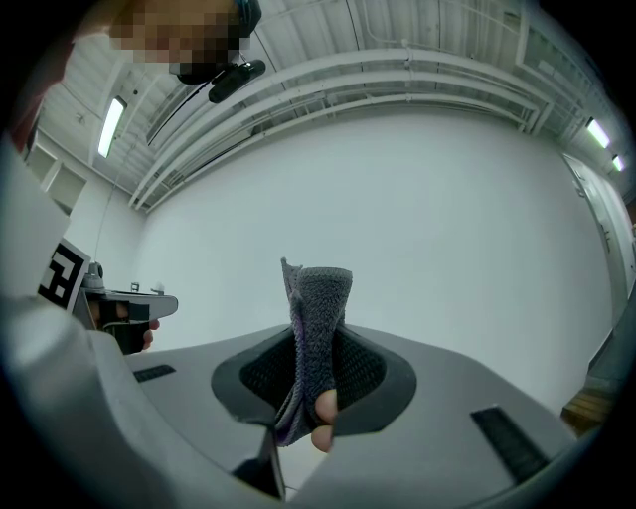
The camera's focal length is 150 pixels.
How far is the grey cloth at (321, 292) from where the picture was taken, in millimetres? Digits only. 91
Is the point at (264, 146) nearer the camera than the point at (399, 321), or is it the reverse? point at (399, 321)
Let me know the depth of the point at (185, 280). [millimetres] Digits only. 952
